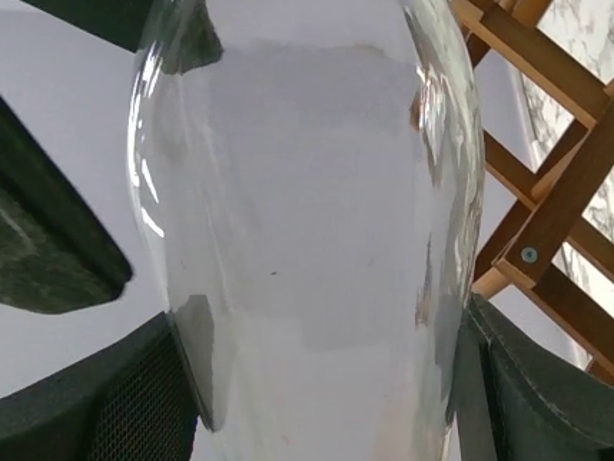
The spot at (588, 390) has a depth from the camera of 8.5 centimetres.
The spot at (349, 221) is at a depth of 8.9 centimetres.
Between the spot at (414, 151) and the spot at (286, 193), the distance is 2.0 centimetres.
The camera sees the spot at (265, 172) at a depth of 8.6 centimetres.
